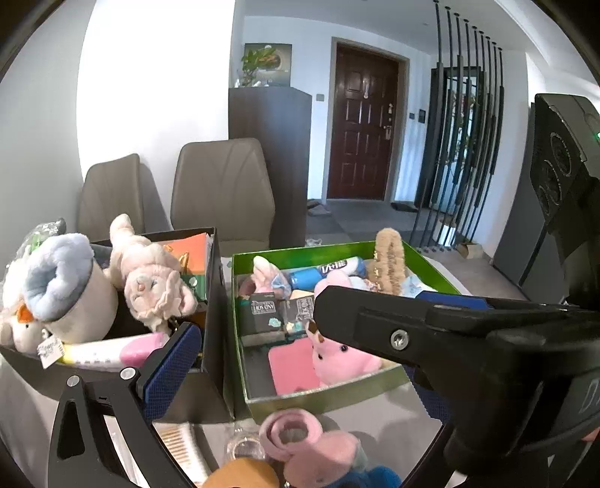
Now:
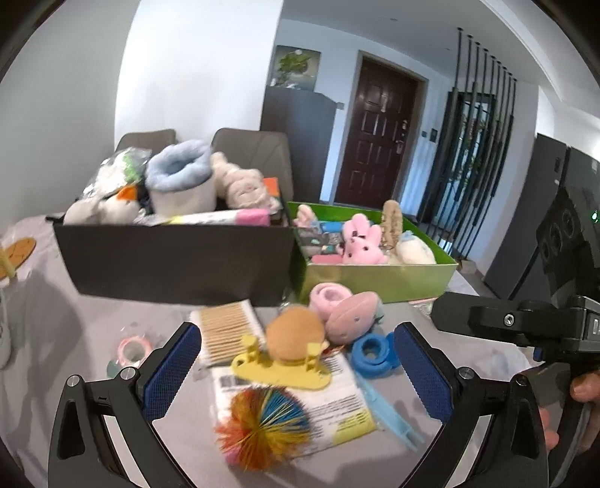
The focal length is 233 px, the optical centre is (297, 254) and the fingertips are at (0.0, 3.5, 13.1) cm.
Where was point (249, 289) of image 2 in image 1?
[188, 411]
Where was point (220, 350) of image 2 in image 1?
out of view
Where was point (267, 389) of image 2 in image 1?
out of view
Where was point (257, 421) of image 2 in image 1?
out of view
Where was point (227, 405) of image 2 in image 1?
out of view
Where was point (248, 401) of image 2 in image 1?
out of view
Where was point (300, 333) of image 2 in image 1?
out of view
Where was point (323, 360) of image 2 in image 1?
out of view
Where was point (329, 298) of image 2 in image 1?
[286, 435]
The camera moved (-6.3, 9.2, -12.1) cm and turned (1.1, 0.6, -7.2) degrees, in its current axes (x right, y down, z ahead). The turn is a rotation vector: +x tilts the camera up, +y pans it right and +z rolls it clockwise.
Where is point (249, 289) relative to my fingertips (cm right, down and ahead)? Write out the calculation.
Same point in image 1: (188, 411)
Lens distortion: too large to triangulate
Depth ≈ 27.1 cm
Right of the camera ≈ -5.7 cm
Down from the camera ≈ 4.2 cm
Offset = (right, down, depth) - fingertips = (-5.7, 4.2, 27.1) - (0.0, 3.5, 13.1) = (-5.7, 0.7, 14.0) cm
Between the fingers? no
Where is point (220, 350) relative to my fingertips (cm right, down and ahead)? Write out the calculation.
Same point in image 1: out of view, so can't triangulate
Depth ≈ 20.6 cm
Right of the camera ≈ -7.6 cm
Down from the camera ≈ 9.4 cm
Offset = (right, down, depth) - fingertips = (-7.6, 9.4, 20.6) - (0.0, 3.5, 13.1) = (-7.6, 5.9, 7.5) cm
Between the fingers? no
